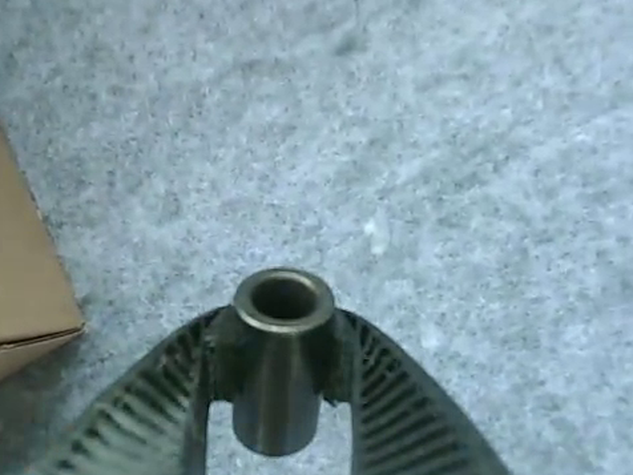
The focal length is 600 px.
Between the spot at (484,407) and the spot at (154,113), the one lying at greater depth is the spot at (154,113).
The distance from the camera to the spot at (21,108) comes out to 19 centimetres.
Taking depth into account, the spot at (36,36) and the spot at (242,232) are 10 centimetres apart.
